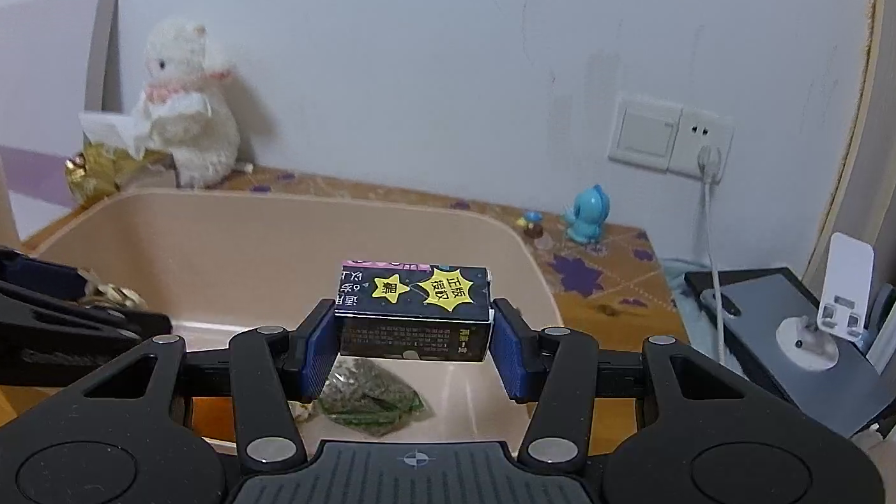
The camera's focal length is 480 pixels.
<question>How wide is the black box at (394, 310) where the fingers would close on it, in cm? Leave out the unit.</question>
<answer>2.8</answer>
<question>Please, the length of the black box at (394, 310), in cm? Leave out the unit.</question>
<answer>4.4</answer>
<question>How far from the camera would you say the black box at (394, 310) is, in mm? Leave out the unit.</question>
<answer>131</answer>
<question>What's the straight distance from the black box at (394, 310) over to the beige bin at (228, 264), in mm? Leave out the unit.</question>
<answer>245</answer>
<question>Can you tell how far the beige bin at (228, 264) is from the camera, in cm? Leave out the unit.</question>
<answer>33.6</answer>
